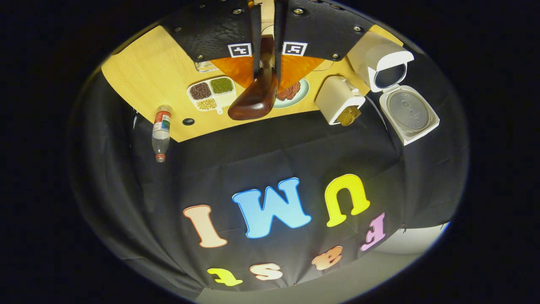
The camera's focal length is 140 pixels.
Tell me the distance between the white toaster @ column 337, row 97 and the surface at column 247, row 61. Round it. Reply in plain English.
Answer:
Roughly 46 cm.
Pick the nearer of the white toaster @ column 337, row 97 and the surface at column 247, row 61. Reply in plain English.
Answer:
The nearer one is the surface at column 247, row 61.
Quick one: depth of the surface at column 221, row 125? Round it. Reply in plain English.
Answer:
Close to 61 cm.
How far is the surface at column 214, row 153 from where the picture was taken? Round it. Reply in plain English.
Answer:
Depth: 66 cm.
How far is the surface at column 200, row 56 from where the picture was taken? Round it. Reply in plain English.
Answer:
About 6 cm.
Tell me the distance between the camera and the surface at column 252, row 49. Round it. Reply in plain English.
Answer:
Looks like 6 cm.
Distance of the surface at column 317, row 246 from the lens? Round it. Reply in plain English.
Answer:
Its depth is about 55 cm.
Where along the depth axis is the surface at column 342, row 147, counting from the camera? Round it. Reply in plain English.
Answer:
Roughly 74 cm from the viewpoint.
